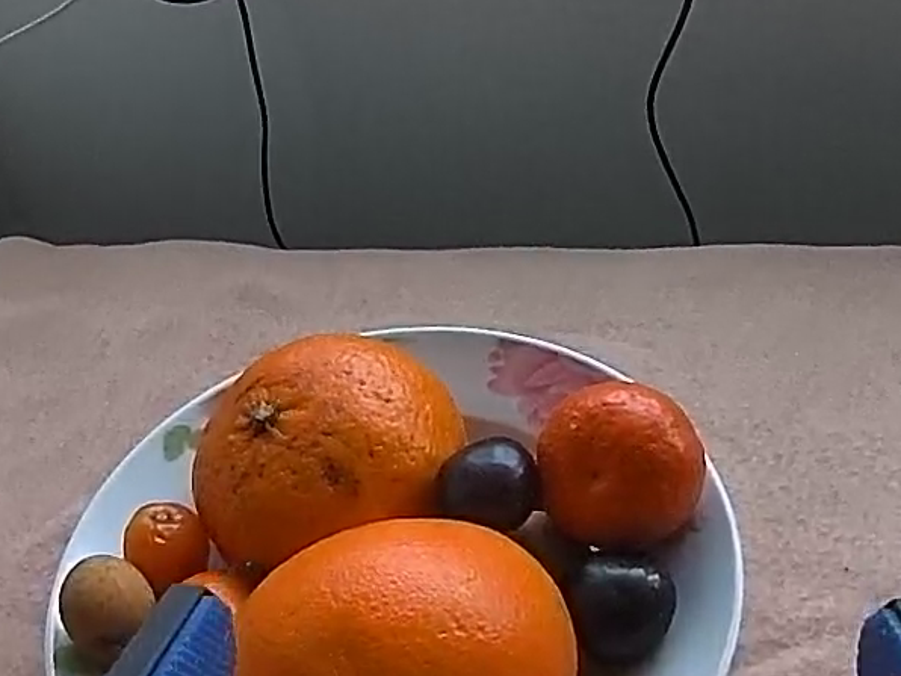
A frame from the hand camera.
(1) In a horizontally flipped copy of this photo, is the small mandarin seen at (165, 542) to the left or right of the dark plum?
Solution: right
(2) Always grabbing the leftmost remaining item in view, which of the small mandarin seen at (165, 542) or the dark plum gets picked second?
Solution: the dark plum
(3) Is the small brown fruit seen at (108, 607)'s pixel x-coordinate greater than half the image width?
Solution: no
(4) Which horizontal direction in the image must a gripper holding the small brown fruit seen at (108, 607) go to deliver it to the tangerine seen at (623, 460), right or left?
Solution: right
